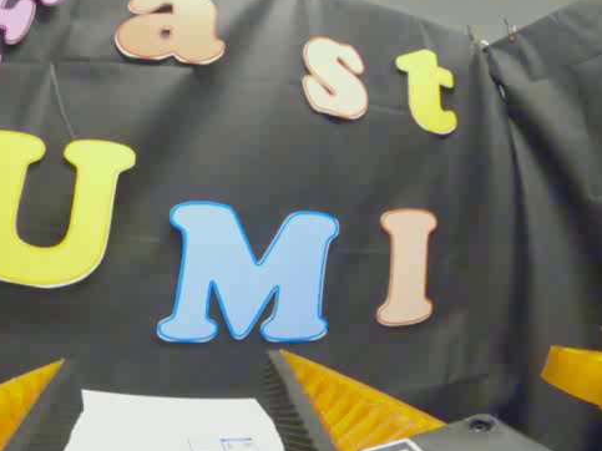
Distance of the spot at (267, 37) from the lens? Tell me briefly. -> Approximately 90.9 centimetres.
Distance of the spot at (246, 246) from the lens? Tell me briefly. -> Approximately 79.0 centimetres.
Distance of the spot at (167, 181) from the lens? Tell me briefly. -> Approximately 73.9 centimetres.
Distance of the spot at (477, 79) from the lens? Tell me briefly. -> Approximately 122.8 centimetres.
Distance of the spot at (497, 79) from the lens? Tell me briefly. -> Approximately 123.4 centimetres.
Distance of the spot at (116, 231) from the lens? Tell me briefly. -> Approximately 68.5 centimetres.
